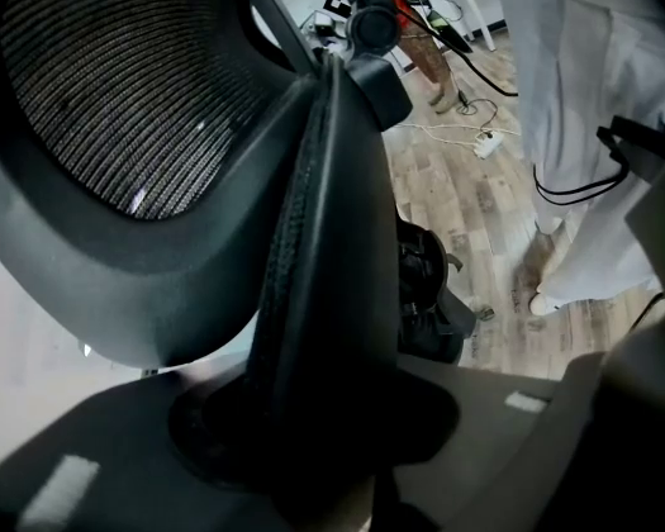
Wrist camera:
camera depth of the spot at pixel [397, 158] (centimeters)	141
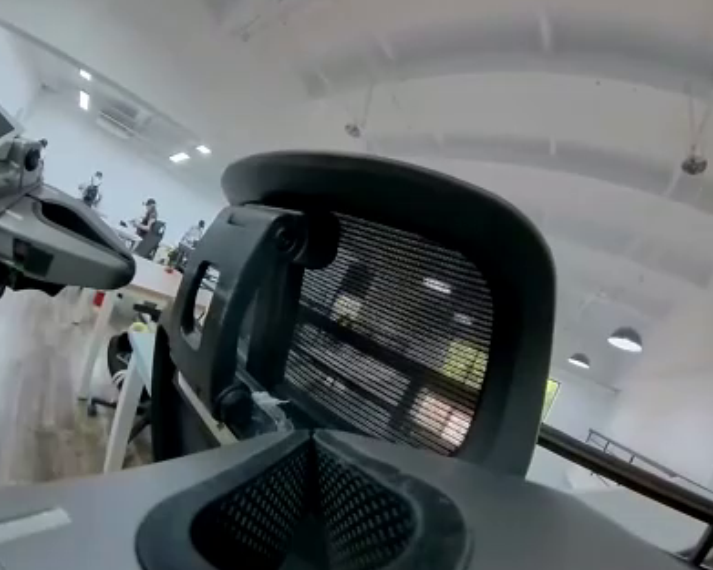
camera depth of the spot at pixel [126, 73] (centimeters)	166
